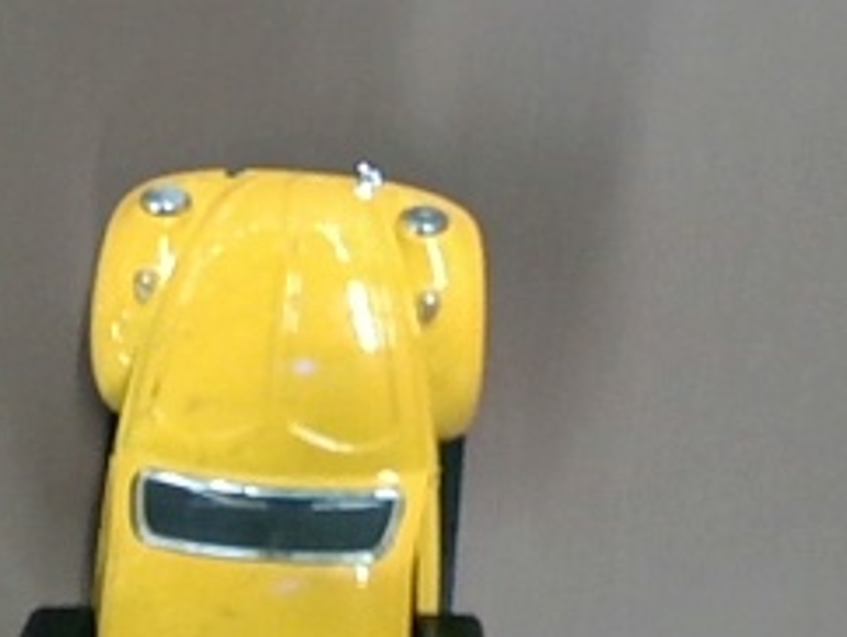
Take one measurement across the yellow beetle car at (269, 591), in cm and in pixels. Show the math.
Actual span ≈ 3.8 cm
Endpoints: (97, 586), (444, 597)
Span in pixels = sqrt((444 - 97)^2 + (597 - 586)^2) = 347 px
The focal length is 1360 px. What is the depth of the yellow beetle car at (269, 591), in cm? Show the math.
Depth = focal length * actual span / span in pixels = 1360 * 3.8 / 347 = 14.9 cm
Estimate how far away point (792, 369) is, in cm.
18.2
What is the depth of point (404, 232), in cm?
15.6
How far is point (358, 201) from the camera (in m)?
0.155
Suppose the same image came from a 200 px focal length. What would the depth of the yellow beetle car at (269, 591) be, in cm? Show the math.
Depth = focal length * actual span / span in pixels = 200 * 3.8 / 347 = 2.2 cm
